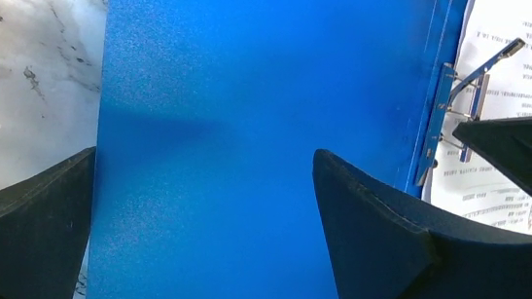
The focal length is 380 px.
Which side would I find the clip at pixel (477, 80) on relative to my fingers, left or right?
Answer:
Right
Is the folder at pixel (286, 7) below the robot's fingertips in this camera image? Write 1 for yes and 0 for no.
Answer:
0
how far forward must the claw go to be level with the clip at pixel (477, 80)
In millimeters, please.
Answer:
121 mm
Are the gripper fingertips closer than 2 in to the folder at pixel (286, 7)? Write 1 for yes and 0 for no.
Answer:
0
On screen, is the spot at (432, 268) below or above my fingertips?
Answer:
Below
